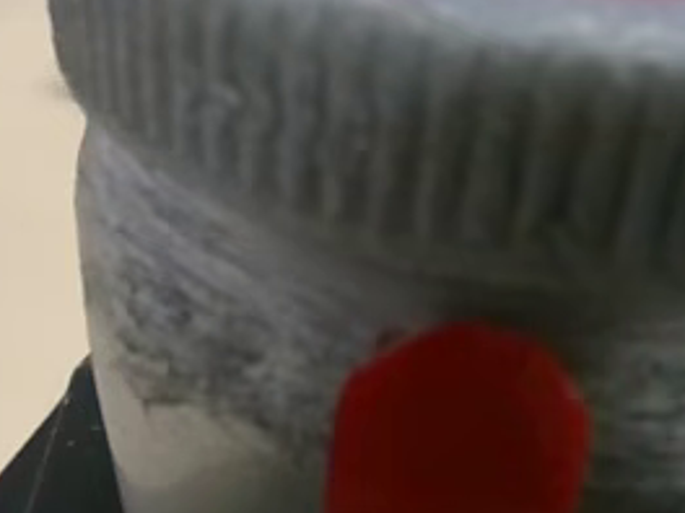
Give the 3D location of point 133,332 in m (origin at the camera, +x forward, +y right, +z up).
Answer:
(0.056, -0.011, -0.004)

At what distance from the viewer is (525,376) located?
0.054 meters

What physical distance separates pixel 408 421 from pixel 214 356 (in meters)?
0.011

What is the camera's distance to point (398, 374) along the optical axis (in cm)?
5.4

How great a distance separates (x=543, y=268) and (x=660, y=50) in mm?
12

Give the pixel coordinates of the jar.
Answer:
(188, 454)

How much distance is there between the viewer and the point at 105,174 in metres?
0.057

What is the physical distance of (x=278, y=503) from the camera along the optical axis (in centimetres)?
5.5

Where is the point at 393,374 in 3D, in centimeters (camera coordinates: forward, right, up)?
(5.4, 0.3, -0.6)

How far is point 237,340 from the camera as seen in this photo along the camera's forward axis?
5.5 centimetres

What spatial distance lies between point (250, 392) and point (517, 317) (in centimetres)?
1.5

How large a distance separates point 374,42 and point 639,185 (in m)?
0.014

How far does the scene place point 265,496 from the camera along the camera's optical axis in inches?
2.16

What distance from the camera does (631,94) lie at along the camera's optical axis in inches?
1.82

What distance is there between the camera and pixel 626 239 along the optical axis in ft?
0.166
